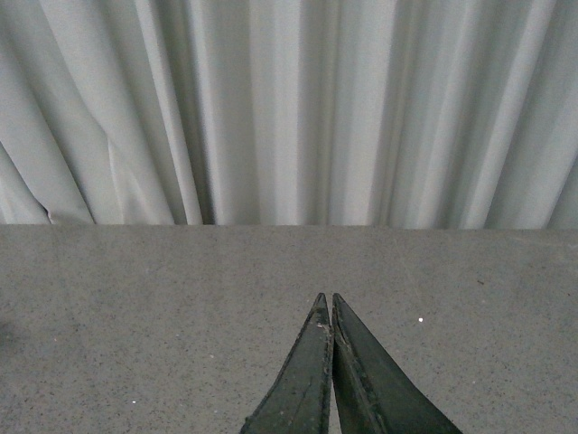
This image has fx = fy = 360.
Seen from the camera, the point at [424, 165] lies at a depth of 63.2cm.
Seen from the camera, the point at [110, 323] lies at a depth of 47.1cm.
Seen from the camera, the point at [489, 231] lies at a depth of 66.5cm.
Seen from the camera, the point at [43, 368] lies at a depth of 41.2cm.
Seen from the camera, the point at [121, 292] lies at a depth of 52.3cm.
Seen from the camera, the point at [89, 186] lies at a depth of 65.0cm.
